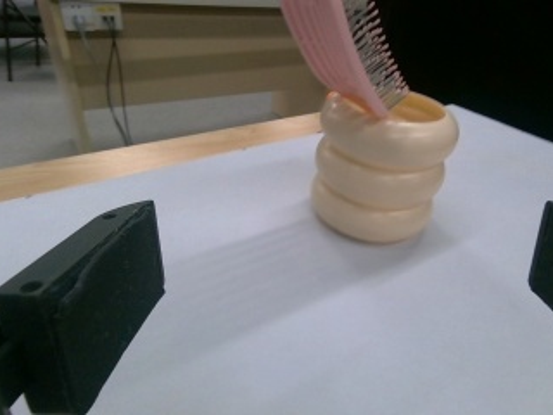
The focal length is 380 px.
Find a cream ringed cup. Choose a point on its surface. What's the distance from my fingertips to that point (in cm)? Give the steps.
Where the fingertips would meet: at (339, 214), depth ≈ 11.2 cm
Cream ringed cup: at (382, 170), depth ≈ 26.2 cm
Forward = object depth - fingertip depth = 26.2 - 11.2 = 15.0 cm
Right of the fingertips ≈ 4.4 cm
Down from the fingertips ≈ -2.8 cm
Straight-line distance = √(forward² + right² + down²) = √(15.0² + 4.4² + (-2.8)²) = 15.9 cm
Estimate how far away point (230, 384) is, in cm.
19.2
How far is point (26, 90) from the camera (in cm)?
240.5
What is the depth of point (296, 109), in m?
2.071
